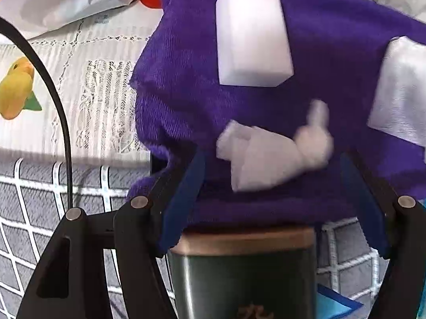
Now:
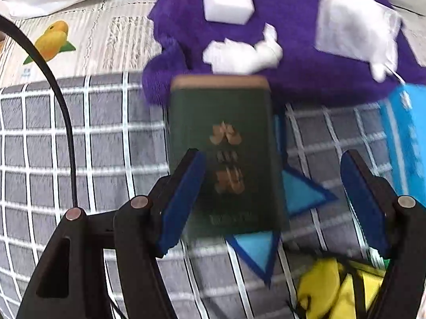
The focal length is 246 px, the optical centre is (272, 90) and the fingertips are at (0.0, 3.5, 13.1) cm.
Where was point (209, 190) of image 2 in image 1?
out of view
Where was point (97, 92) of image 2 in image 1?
[70, 194]
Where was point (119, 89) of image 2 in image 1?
[98, 193]
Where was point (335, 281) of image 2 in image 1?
out of view
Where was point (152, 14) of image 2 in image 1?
[137, 71]
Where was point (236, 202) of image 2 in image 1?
out of view
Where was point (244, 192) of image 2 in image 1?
out of view
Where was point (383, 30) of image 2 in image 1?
out of view
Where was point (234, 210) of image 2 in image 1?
out of view
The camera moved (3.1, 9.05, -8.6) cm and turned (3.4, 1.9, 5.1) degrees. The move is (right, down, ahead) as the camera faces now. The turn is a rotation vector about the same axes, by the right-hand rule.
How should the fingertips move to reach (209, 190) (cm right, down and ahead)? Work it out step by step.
In image 1: out of view, so can't triangulate
Estimated depth ≈ 14.5 cm
Right of the camera ≈ -4.1 cm
Down from the camera ≈ 6.4 cm
Offset = (right, down, depth) − fingertips = (-4.1, 6.4, 14.5) − (0.0, 3.5, 13.1) = (-4.1, 2.9, 1.4) cm
Would closing now pinch that exact spot? no
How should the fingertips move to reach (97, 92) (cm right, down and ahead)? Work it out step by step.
In image 1: (70, 194)
Lens distortion: too large to triangulate
Estimated depth ≈ 19.3 cm
Right of the camera ≈ -17.0 cm
Down from the camera ≈ 0.3 cm
Offset = (right, down, depth) − fingertips = (-17.0, 0.3, 19.3) − (0.0, 3.5, 13.1) = (-17.0, -3.2, 6.2) cm
Would closing now pinch that exact spot? no
